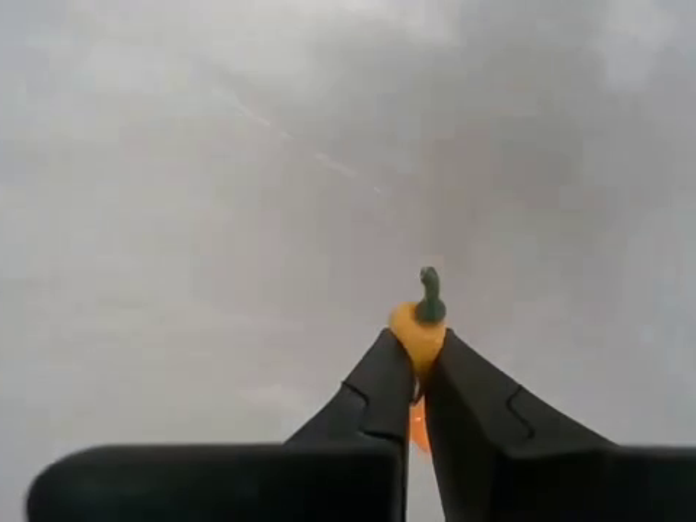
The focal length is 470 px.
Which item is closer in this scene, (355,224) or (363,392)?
(363,392)

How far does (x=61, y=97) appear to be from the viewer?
0.440ft

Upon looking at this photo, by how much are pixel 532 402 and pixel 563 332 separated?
73 millimetres

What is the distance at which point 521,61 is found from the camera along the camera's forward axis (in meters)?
0.097

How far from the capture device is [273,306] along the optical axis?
0.512 feet

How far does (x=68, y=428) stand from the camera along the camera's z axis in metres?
0.245

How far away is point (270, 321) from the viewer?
16.1cm

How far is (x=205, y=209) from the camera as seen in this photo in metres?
0.142

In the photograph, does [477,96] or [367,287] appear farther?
[367,287]

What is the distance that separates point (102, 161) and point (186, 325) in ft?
0.207

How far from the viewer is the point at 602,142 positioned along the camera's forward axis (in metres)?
0.101

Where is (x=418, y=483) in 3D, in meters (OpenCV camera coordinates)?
(0.029, 0.092, 0.192)

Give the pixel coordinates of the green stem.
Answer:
(428, 296)

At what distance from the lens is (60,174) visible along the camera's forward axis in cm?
15.0

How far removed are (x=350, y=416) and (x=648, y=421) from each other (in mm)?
123

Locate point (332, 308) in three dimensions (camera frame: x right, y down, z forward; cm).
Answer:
(-0.5, 1.5, 14.9)

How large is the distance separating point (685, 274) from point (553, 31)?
6.8cm

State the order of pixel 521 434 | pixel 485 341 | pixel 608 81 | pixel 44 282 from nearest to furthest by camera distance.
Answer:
pixel 521 434
pixel 608 81
pixel 485 341
pixel 44 282
